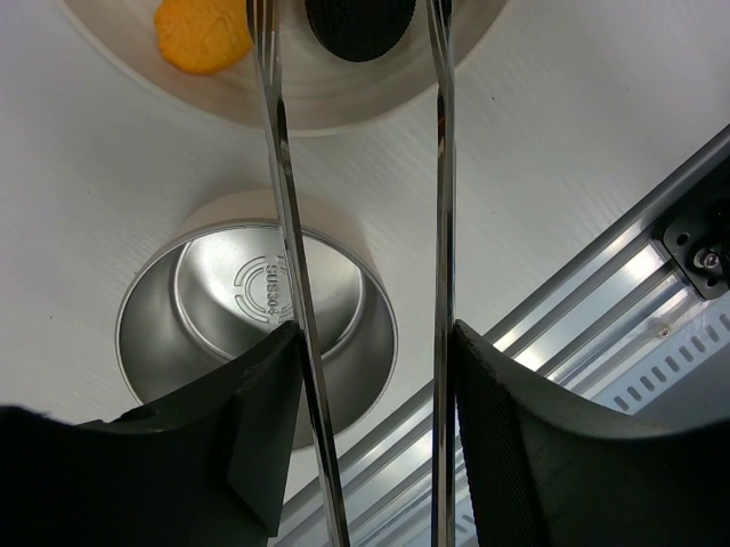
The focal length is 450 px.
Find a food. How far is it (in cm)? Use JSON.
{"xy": [203, 37], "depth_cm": 17.6}
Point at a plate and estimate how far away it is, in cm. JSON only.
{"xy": [333, 94], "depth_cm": 20.1}
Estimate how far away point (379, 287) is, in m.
0.180
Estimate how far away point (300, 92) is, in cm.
20.0
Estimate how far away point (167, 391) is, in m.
0.200
